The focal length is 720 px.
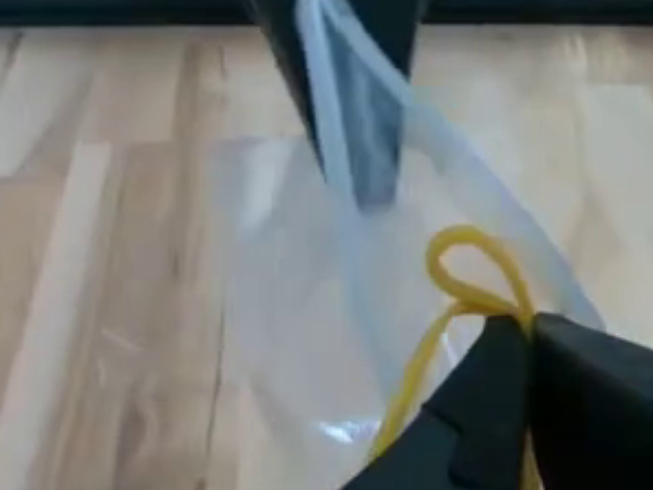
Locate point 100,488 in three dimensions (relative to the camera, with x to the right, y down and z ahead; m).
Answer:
(-0.078, 0.086, 0.271)

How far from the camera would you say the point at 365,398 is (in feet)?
0.93

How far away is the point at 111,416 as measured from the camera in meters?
0.29

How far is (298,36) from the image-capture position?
111 millimetres

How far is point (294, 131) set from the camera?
37.7 cm

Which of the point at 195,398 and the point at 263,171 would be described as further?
the point at 263,171

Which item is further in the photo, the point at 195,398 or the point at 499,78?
the point at 499,78

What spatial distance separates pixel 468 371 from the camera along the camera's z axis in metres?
0.08

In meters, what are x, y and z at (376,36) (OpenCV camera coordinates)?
(0.008, -0.032, 0.111)

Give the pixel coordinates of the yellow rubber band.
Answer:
[470,272]

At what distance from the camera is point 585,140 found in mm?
365

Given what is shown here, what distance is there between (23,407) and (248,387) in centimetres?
8.3

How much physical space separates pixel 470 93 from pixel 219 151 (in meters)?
0.14

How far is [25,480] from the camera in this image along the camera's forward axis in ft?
0.90

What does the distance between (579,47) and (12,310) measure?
33.0 centimetres

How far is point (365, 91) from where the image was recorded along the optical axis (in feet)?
0.36

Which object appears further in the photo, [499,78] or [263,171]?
[499,78]

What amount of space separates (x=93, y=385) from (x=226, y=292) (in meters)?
0.06
